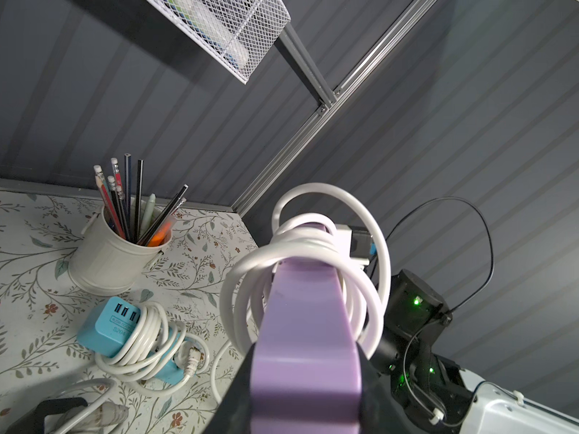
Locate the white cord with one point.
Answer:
[294,248]

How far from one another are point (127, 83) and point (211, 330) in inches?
16.73

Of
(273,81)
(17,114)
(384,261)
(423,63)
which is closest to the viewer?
(384,261)

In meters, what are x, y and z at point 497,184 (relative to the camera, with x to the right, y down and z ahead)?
(0.482, -0.071, 0.535)

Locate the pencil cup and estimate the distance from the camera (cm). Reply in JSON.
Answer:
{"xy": [106, 259], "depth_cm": 34.7}

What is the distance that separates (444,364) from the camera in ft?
1.005

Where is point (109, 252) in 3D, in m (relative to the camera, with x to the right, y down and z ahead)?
(-0.241, 0.045, 0.342)

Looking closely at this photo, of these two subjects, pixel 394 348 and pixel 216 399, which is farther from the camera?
pixel 216 399

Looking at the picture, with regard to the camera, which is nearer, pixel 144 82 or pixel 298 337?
pixel 298 337

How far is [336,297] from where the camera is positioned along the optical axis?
0.089 meters

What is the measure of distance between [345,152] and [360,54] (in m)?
0.247

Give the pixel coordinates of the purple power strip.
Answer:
(306, 319)

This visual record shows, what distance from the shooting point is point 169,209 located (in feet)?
1.298

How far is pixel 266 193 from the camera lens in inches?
32.72

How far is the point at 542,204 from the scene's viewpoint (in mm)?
495

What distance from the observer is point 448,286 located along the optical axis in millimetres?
571

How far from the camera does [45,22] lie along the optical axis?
0.312m

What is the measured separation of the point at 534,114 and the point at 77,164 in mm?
936

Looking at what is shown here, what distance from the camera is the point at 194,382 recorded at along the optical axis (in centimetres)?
39.6

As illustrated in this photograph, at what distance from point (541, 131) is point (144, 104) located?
2.661 ft
